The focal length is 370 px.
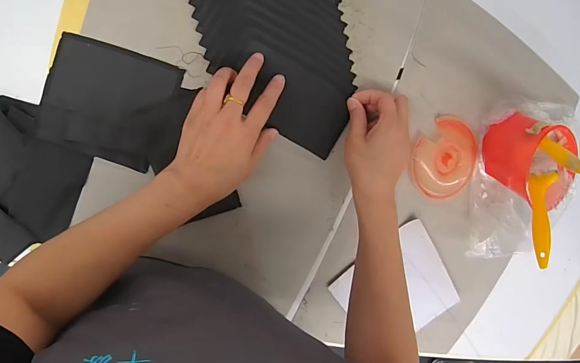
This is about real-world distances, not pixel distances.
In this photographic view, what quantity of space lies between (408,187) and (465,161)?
9.6 cm

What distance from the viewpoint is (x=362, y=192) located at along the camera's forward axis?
38.6 centimetres

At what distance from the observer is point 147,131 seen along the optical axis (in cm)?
38.8

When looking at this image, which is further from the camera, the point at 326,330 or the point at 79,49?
the point at 326,330

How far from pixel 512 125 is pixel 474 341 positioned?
1.512 feet

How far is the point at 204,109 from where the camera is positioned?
351 mm

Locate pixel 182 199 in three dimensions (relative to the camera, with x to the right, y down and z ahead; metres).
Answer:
(-0.099, 0.016, 0.334)

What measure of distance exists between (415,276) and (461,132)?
22.5cm

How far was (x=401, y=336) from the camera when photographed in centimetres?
35.5

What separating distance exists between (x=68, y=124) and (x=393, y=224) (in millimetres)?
382

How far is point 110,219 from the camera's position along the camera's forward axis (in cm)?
29.5

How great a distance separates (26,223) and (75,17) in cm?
26.6

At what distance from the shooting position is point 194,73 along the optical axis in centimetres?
38.3

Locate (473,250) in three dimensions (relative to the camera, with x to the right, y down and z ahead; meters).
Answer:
(0.273, 0.094, 0.489)

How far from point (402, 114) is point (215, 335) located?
30.8 centimetres

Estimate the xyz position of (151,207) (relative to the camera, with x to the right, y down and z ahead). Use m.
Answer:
(-0.124, 0.023, 0.316)

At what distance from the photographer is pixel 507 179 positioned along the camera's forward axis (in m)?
0.404

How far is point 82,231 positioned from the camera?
28.1cm

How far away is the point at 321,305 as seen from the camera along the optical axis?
0.521 meters
